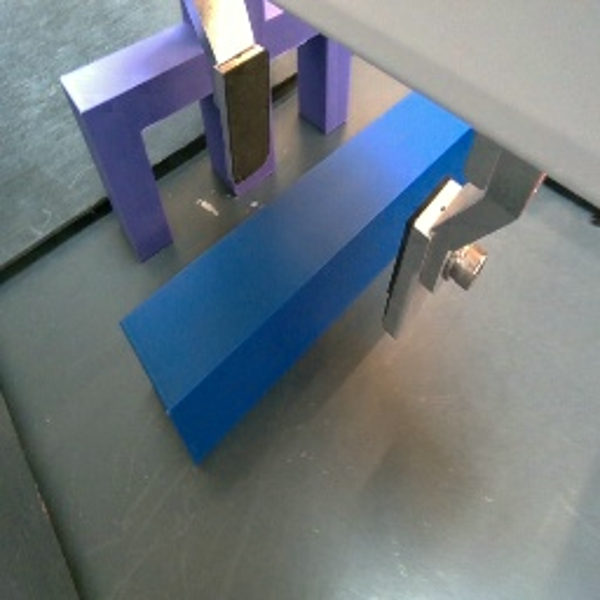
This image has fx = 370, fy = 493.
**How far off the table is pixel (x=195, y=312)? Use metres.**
Its height is 0.037 meters.

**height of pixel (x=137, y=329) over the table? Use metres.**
Its height is 0.037 meters.

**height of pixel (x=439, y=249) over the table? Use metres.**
Its height is 0.062 meters.

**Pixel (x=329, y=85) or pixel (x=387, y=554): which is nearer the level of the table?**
Pixel (x=387, y=554) is lower.

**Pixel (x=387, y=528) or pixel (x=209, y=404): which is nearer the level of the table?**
Pixel (x=387, y=528) is lower.

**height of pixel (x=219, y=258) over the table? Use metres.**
Its height is 0.037 meters.

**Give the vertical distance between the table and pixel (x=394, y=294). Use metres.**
It's 0.037 meters up.

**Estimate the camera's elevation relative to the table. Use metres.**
The camera is at 0.144 meters.

